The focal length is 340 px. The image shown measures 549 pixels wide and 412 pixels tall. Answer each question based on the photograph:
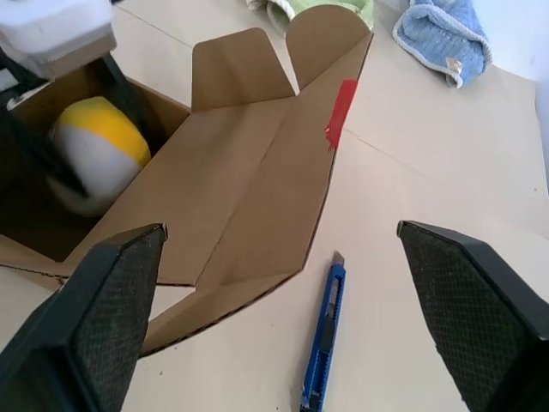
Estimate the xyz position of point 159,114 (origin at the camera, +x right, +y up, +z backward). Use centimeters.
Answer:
(-8.5, 7.1, -26.7)

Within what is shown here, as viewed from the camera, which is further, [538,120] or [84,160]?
[538,120]

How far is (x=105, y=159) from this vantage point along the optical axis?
203mm

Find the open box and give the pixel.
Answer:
(250,198)

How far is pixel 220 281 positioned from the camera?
0.115 metres

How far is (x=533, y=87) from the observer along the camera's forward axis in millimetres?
605

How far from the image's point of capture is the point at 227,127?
8.79 inches

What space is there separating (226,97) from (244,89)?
0.055 feet

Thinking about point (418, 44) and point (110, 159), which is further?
point (418, 44)

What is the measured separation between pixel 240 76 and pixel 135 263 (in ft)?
0.631

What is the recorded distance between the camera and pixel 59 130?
0.195 meters

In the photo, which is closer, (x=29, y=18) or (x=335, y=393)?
(x=29, y=18)

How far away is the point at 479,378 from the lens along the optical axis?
65 mm

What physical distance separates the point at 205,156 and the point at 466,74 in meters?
0.509

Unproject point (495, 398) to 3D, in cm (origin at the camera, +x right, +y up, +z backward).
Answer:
(4.3, -3.7, -6.2)

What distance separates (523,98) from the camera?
0.570 m

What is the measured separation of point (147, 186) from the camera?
0.201 m

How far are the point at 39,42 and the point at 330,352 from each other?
0.228m
